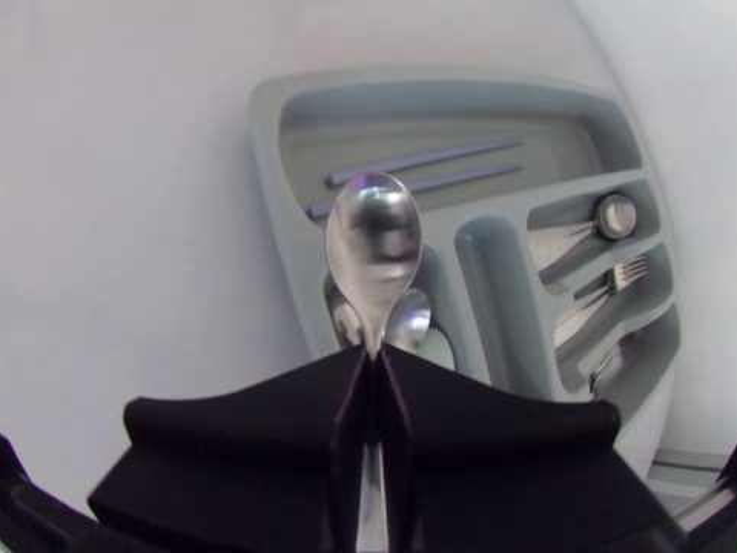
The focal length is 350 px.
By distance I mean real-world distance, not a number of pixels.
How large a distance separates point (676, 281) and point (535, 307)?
0.790ft

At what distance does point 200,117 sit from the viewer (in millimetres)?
159

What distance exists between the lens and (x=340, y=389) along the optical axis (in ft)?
0.22

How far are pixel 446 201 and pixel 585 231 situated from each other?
0.15 metres

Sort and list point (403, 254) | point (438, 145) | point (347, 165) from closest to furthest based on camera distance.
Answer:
1. point (403, 254)
2. point (347, 165)
3. point (438, 145)

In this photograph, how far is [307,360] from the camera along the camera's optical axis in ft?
0.56

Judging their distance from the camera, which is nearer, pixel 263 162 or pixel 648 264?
pixel 263 162

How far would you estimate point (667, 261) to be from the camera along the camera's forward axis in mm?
258

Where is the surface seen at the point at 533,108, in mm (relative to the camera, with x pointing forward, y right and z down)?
(240, 136, -137)

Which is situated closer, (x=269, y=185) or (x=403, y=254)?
(x=403, y=254)

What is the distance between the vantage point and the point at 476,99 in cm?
20.5

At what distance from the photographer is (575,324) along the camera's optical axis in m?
0.25

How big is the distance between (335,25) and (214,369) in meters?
0.23

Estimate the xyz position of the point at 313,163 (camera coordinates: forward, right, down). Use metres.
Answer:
(0.181, -0.030, -0.061)

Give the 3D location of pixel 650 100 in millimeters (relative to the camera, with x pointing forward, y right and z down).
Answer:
(379, 466, -284)

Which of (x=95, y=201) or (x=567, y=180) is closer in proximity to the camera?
(x=95, y=201)

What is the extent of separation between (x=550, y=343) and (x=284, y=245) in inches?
5.94

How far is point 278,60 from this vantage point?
0.589ft

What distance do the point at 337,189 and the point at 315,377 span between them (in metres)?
0.13

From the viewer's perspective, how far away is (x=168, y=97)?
5.97 inches

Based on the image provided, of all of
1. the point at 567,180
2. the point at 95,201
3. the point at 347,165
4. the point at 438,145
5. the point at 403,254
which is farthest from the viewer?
the point at 567,180

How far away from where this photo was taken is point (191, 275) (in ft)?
0.50

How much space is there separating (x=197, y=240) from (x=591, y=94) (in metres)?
0.33
